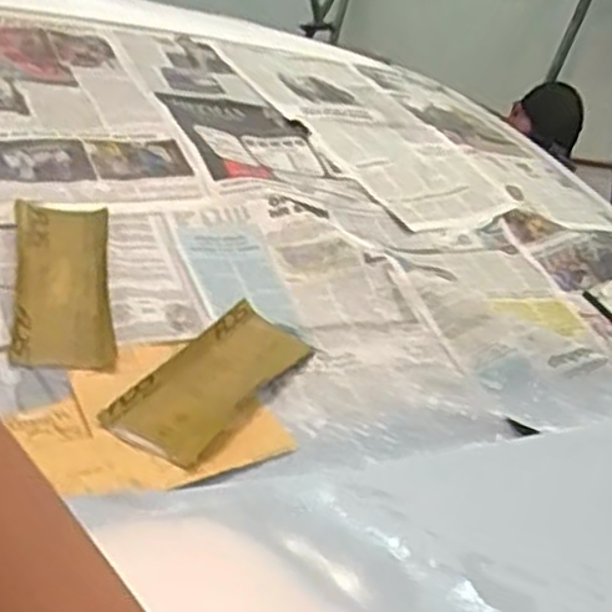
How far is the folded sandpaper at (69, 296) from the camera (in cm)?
83.8
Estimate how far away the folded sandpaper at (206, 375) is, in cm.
80.8
